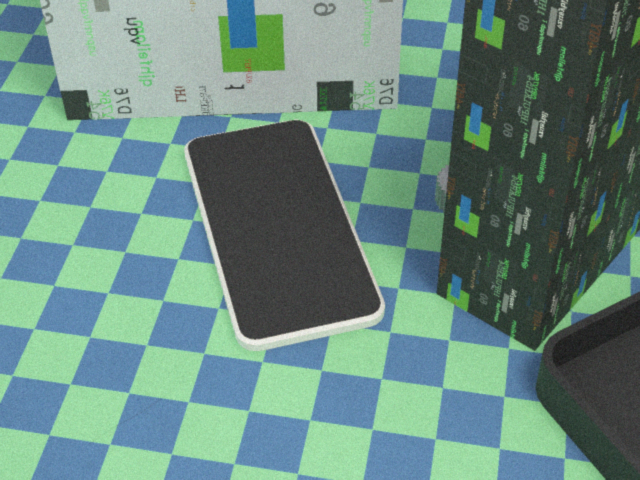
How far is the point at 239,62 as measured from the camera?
659 millimetres

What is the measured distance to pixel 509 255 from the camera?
0.530 meters

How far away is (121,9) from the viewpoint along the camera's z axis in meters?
0.629

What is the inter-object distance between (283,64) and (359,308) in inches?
6.67

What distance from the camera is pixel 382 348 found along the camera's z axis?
0.564m

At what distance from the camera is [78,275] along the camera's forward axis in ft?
1.967

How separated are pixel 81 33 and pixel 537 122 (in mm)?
290

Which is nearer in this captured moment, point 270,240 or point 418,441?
point 418,441

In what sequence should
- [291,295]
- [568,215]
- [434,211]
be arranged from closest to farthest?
[568,215], [291,295], [434,211]

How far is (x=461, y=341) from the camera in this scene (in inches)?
22.29

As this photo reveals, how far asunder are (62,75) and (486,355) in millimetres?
296

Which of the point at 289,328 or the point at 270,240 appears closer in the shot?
the point at 289,328

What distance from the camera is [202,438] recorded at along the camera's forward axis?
1.733 feet

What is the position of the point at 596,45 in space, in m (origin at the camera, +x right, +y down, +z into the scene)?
(0.104, -0.073, 0.426)

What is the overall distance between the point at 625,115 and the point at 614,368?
0.129 metres

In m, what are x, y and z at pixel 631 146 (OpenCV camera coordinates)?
(0.145, -0.043, 0.527)

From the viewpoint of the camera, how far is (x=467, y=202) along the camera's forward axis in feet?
1.731
